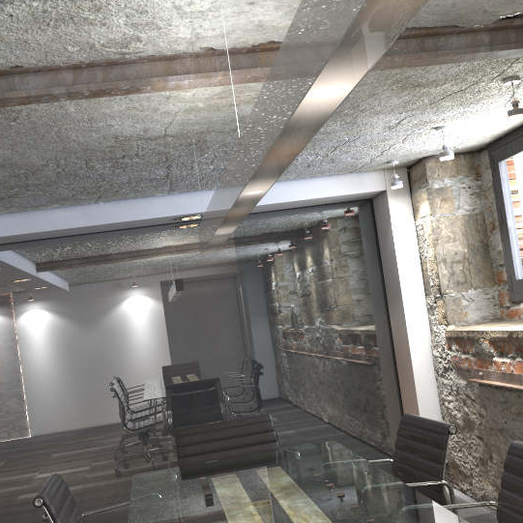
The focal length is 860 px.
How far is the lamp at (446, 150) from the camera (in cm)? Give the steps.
Opposite edges: (440, 124), (447, 161)
Actual size ≈ 19.2 cm
Size in the image = √((447 - 440)² + (161 - 124)²) = 38 px
Distance from the camera = focal length · actual size / size in the image = 860 · 19.2 / 38 = 434.5 cm
